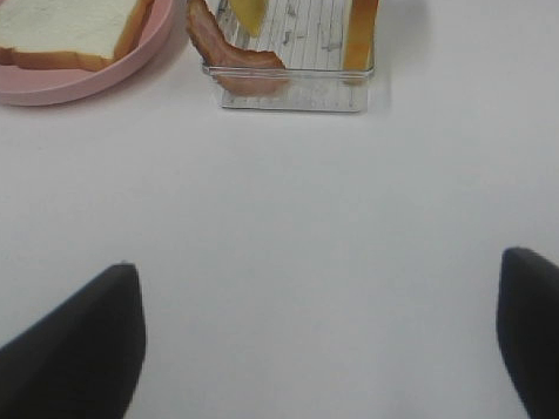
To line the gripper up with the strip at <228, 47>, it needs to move 5.7 centimetres to the left.
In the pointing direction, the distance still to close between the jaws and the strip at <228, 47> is 35.4 centimetres.
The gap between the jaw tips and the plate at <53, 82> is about 44.5 centimetres.
